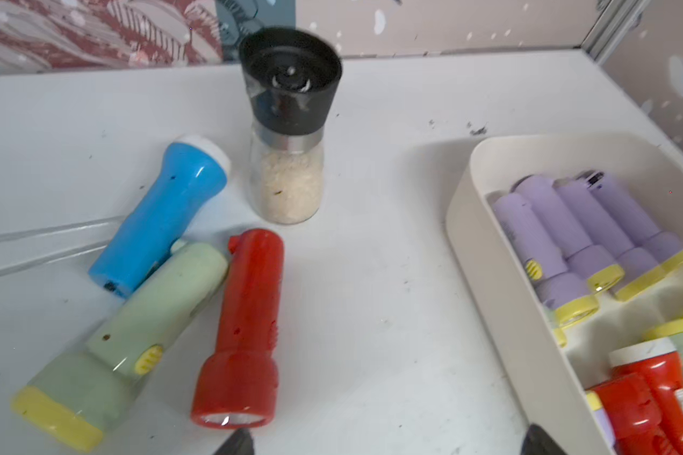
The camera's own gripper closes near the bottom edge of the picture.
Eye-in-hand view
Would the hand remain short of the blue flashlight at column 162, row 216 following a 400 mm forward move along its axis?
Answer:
nope
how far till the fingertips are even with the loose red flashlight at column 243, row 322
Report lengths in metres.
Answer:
0.116
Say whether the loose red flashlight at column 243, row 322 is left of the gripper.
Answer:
yep
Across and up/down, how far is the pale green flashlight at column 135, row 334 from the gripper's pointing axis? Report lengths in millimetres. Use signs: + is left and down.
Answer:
(142, 51)
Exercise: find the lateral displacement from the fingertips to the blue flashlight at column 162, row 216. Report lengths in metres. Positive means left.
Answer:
0.152
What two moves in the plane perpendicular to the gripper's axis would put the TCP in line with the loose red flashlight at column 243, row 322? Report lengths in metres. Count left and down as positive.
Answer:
(0.088, 0.058)
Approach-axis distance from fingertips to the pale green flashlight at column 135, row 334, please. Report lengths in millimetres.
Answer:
97
